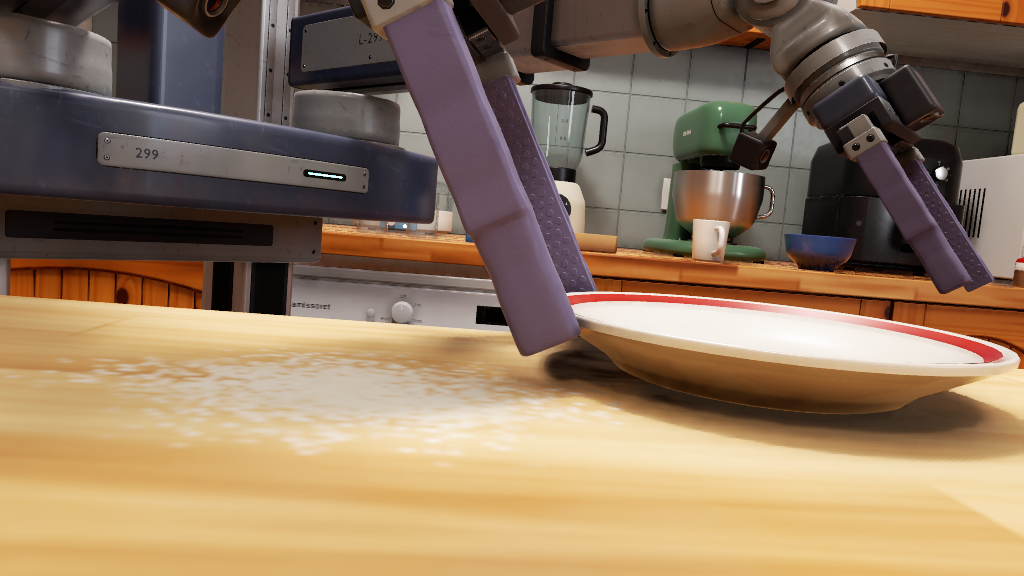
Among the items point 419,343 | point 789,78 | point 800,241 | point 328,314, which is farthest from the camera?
point 800,241

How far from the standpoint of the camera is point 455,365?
21.7 centimetres

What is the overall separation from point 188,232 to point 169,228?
0.024 metres

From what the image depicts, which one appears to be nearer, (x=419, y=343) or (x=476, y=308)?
(x=419, y=343)

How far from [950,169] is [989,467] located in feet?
5.600

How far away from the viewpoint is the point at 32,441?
0.406 feet

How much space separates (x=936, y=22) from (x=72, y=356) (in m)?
1.944

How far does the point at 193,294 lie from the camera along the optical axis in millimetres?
1313

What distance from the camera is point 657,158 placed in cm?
193.7

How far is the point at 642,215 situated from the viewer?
1.949 metres

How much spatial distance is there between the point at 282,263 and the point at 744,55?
1429mm

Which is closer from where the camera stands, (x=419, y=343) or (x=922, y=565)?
(x=922, y=565)

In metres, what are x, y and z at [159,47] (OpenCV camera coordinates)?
(-0.376, -0.257, 0.770)

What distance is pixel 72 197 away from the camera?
0.604 metres

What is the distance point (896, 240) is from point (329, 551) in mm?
1751

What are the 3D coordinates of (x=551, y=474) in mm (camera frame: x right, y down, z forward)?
(7, 33, 129)

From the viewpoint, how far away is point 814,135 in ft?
6.435

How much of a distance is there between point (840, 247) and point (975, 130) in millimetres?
943

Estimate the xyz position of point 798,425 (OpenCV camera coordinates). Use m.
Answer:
(0.071, 0.034, 0.180)

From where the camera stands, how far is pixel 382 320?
4.406ft

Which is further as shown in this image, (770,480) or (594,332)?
(594,332)

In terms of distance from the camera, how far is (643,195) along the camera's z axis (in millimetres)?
1944

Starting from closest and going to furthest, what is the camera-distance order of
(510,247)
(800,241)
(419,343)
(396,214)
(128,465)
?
(128,465)
(510,247)
(419,343)
(396,214)
(800,241)
